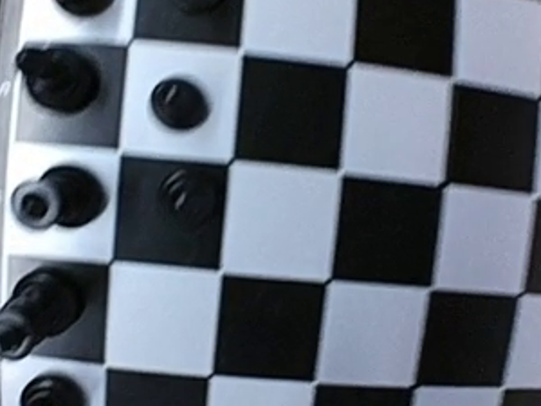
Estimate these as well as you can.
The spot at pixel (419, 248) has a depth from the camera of 180 millimeters.
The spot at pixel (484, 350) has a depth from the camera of 185 millimeters.
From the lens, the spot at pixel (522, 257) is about 184 millimeters away.
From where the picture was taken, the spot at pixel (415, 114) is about 177 millimeters away.
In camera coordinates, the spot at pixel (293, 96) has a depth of 173 millimeters.
